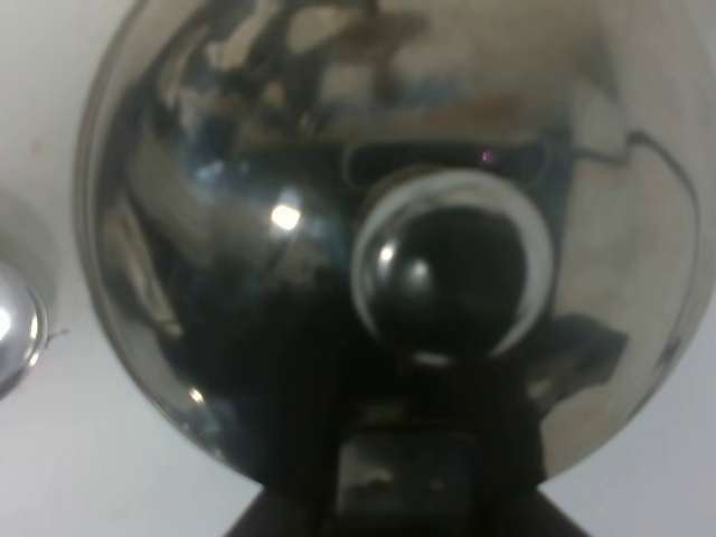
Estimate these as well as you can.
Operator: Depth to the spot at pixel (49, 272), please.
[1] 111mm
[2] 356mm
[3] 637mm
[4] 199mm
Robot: 4
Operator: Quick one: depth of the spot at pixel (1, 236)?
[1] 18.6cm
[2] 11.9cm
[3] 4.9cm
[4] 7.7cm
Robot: 1
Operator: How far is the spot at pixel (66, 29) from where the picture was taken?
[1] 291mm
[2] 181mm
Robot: 2
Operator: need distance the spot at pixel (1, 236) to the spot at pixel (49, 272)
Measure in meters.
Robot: 0.018m
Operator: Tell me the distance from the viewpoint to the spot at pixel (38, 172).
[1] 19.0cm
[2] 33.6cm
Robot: 1
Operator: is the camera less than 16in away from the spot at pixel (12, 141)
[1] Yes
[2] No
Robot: 1
